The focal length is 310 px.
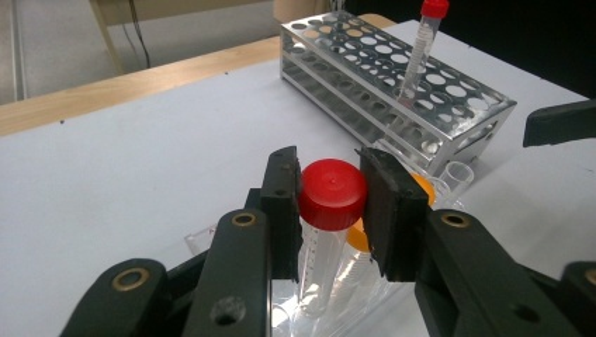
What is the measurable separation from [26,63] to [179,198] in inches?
83.06

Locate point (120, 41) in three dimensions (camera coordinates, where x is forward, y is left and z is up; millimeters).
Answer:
(1786, 1050, 752)

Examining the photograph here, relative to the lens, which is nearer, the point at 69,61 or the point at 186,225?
the point at 186,225

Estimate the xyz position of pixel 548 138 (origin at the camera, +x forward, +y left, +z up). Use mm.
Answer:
(191, -158, 19)

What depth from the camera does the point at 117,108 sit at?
1.163ft

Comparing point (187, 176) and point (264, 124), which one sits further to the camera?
point (264, 124)

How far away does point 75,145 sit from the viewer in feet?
1.017

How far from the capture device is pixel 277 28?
2.194 metres

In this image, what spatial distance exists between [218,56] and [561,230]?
0.486 meters

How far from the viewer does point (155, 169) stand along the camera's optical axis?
0.964 ft

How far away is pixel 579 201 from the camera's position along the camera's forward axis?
11.56 inches

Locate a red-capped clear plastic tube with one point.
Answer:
[326,211]

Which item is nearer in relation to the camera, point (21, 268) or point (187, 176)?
point (21, 268)

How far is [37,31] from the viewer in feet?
6.517

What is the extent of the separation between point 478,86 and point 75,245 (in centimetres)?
37.8

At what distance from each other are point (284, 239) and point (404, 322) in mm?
176

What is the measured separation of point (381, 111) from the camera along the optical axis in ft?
0.958

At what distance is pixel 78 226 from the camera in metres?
0.247
